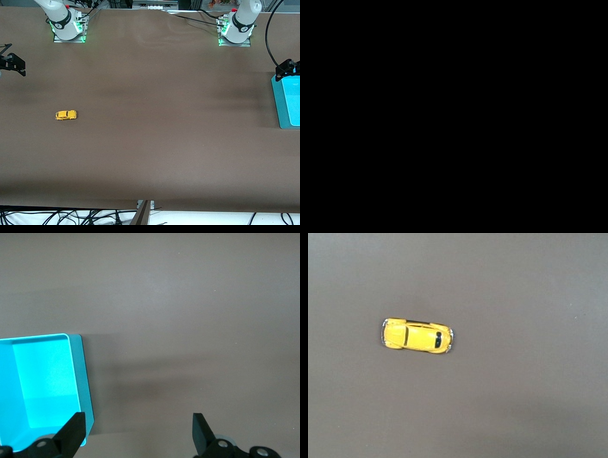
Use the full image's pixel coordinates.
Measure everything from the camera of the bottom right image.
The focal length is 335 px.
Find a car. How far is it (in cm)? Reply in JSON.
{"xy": [416, 335], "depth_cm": 51.2}
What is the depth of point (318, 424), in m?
0.57
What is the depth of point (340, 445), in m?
0.58
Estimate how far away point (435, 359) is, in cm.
55.6
